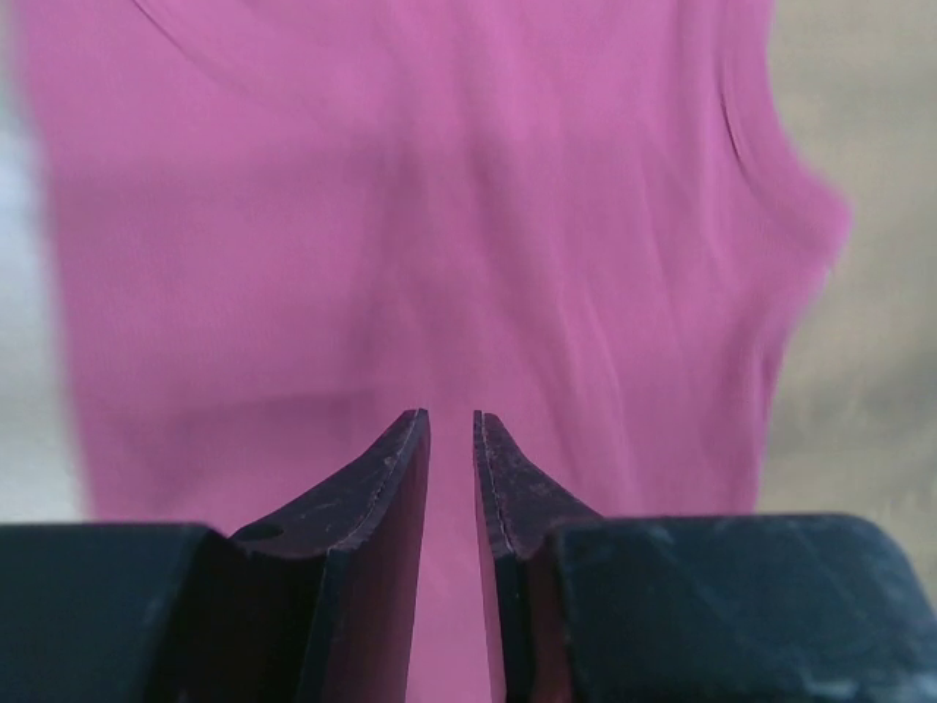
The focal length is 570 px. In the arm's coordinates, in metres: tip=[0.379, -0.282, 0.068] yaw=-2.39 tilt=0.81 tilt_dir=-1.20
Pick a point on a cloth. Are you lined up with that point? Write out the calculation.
Cloth: pixel (337, 216)
Where the gripper would land if lowered vertically: (402, 388)
Offset right in the image ≈ -0.020 m
Offset up in the image ≈ 0.056 m
Image right, in the arm's axes = (cos(yaw), sin(yaw)) = (cos(-2.39), sin(-2.39)) = (-0.731, -0.683)
Image up, in the arm's axes = (-sin(yaw), cos(yaw)) = (0.683, -0.731)
Move = offset right · image right + offset up · image up = -0.020 · (-0.731, -0.683) + 0.056 · (0.683, -0.731) = (0.053, -0.027) m
Target = tip + move = (0.379, -0.282) + (0.053, -0.027) = (0.432, -0.309) m
Length of the move = √(0.053² + (-0.027)²) = 0.059 m
Lined up (within 0.02 m)? 0.059 ≥ 0.02, so no
